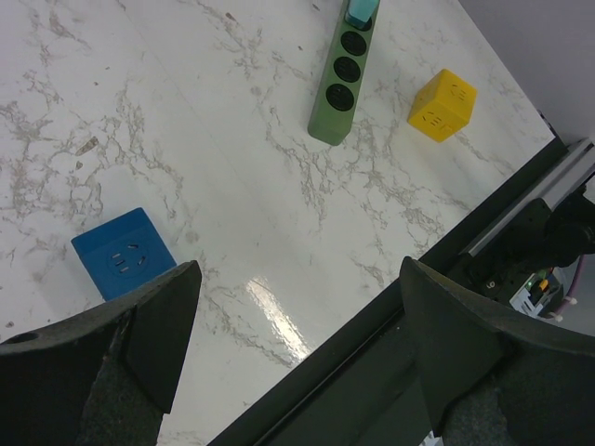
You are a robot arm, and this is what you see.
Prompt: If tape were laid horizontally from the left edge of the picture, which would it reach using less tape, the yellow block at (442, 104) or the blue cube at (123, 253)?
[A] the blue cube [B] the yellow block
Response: A

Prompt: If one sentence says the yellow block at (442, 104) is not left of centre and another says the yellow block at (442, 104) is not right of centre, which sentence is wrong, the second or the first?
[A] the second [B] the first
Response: A

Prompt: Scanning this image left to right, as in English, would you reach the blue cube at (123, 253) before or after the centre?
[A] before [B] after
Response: A

